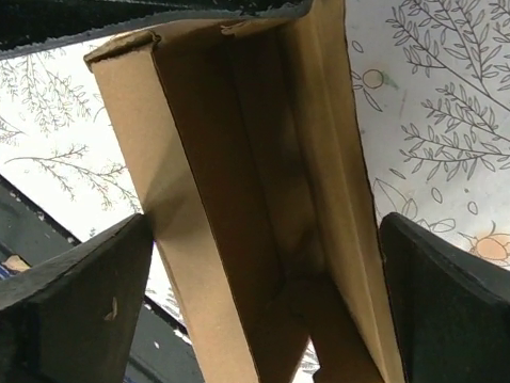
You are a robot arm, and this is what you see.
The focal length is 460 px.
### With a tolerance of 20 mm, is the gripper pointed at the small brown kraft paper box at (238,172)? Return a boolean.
true

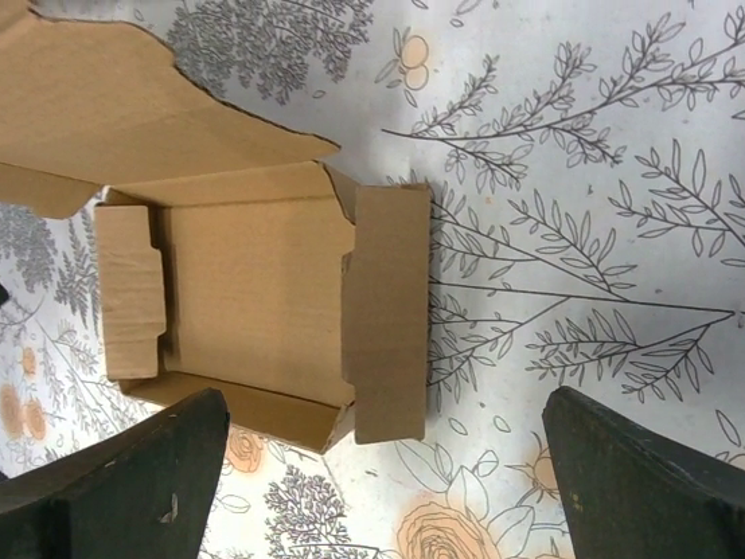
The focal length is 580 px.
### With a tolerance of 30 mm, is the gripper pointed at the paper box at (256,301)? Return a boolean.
false

